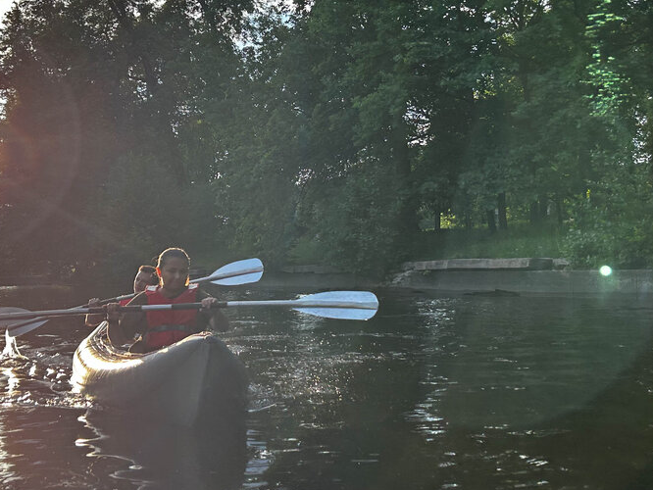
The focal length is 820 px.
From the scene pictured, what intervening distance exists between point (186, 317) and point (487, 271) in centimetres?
1533

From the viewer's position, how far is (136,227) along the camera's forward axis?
38.4 meters

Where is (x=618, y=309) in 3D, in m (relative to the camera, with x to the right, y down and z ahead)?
(5.68, 1.24, 16.44)

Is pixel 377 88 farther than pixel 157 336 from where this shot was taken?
Yes

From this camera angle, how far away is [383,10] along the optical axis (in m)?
25.7

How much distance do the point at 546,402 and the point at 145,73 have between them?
37.7 meters

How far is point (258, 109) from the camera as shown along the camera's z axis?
2980 centimetres

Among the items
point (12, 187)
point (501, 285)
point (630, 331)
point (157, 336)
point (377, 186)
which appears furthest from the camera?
point (12, 187)

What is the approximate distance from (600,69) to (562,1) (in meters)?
2.20

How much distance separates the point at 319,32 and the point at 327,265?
8242mm

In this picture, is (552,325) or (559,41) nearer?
(552,325)

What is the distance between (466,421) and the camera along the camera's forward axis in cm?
768

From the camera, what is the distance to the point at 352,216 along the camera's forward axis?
89.5 ft

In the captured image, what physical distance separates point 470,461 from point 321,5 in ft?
74.0

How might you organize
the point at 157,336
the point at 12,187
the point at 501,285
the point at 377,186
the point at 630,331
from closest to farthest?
the point at 157,336 → the point at 630,331 → the point at 501,285 → the point at 377,186 → the point at 12,187

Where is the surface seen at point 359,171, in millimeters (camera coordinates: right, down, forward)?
(1121, -2548, 28316)

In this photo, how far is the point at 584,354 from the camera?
36.7ft

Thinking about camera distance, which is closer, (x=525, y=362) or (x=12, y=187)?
(x=525, y=362)

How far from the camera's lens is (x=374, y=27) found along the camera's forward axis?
89.7ft

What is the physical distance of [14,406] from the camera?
30.0ft

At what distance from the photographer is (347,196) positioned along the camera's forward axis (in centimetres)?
2736

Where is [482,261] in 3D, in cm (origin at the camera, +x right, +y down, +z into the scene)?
(447, 44, 2383)

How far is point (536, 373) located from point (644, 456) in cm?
373
